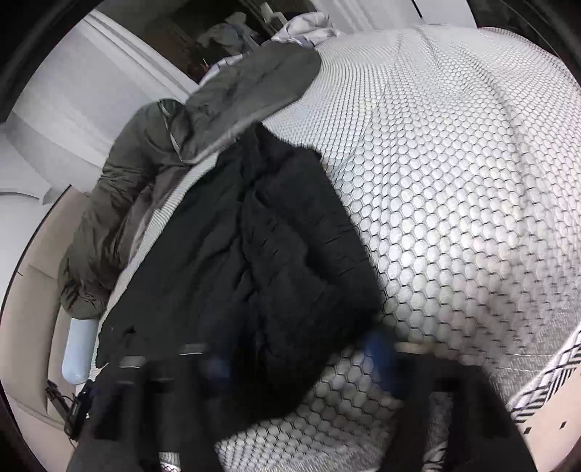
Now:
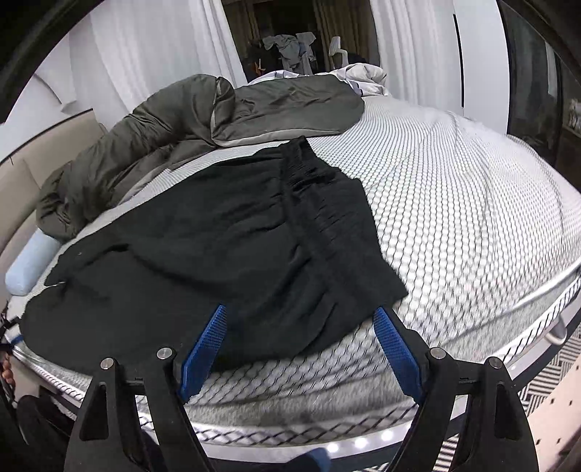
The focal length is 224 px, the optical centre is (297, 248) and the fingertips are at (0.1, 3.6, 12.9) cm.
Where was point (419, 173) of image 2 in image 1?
[404, 107]
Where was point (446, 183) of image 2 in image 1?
[446, 108]
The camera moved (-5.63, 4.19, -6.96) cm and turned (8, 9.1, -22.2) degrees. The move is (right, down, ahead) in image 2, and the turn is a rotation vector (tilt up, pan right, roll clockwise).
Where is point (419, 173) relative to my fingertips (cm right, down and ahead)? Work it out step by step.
Same point in image 1: (404, 107)
Lens distortion: too large to triangulate
Estimated depth ≈ 27.3 cm
Right of the camera ≈ 17.4 cm
Down from the camera ≈ -10.8 cm
From the fingertips = (right, down, depth) - fingertips = (17.4, -10.8, 27.3) - (0.1, 3.6, 12.9) = (17.3, -14.4, 14.4) cm
Would the fingertips close on that exact spot? no
